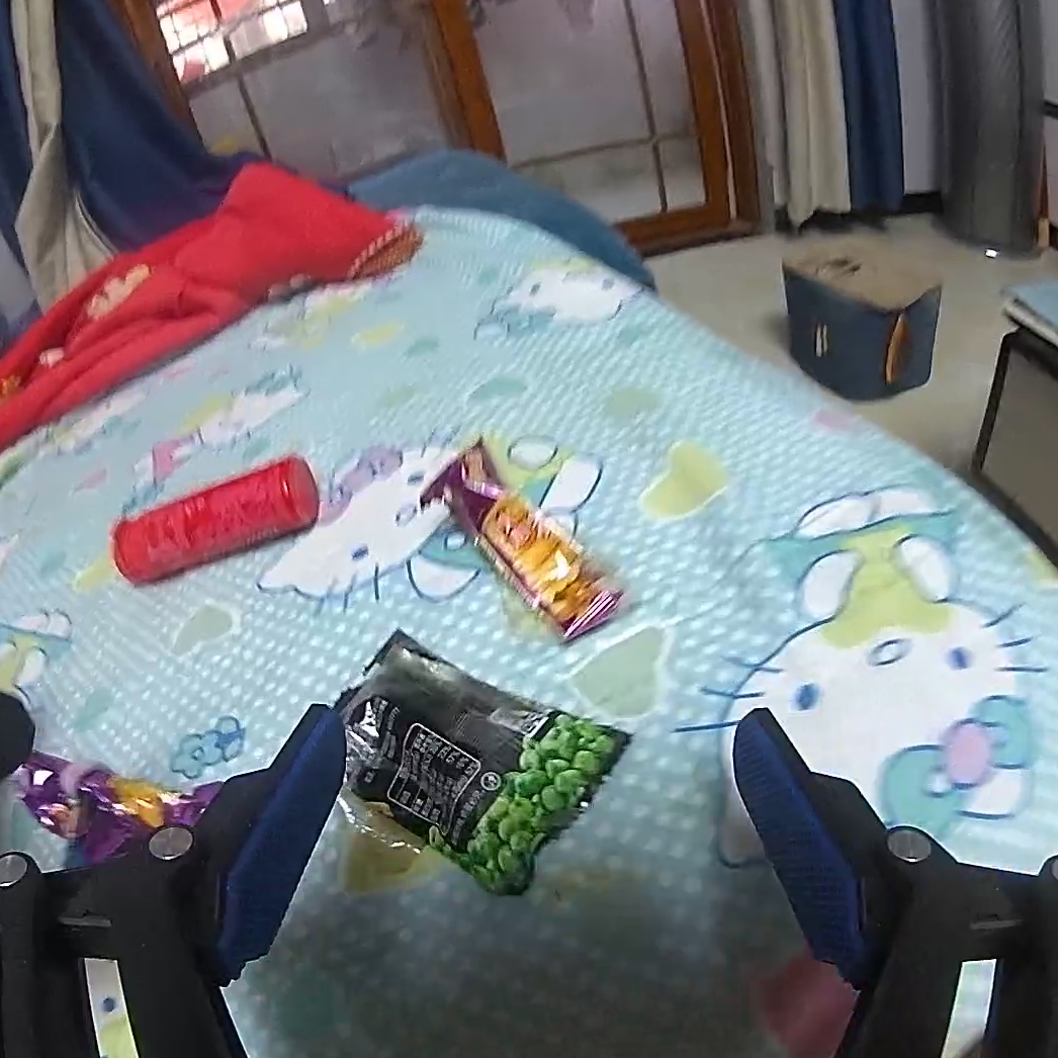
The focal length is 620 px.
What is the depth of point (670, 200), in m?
1.812
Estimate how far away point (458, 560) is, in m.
0.214
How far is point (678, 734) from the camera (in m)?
0.152
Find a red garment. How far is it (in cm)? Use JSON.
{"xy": [278, 230], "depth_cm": 42.3}
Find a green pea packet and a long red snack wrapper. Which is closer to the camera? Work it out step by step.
Green pea packet: pixel (486, 773), depth ≈ 13.8 cm
Long red snack wrapper: pixel (536, 558), depth ≈ 19.7 cm
Depths: 13.8 < 19.7
Answer: green pea packet
